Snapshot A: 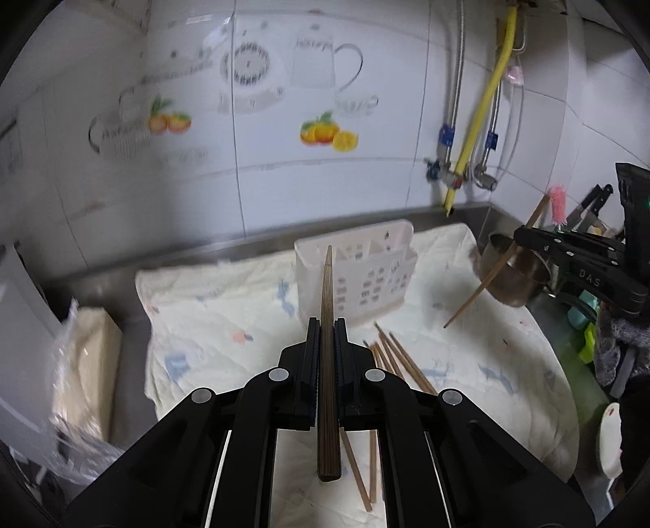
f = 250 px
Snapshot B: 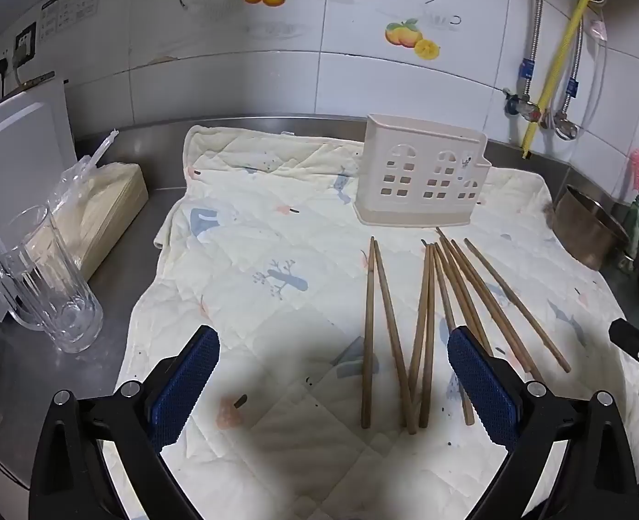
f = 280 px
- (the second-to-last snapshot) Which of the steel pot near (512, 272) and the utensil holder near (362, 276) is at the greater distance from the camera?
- The steel pot.
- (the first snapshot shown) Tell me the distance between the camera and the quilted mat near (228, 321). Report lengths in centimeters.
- 39.0 centimetres.
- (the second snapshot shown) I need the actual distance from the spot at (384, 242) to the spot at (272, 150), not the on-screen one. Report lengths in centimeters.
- 21.9 centimetres.
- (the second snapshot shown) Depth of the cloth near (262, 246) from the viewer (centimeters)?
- 33.7 centimetres.
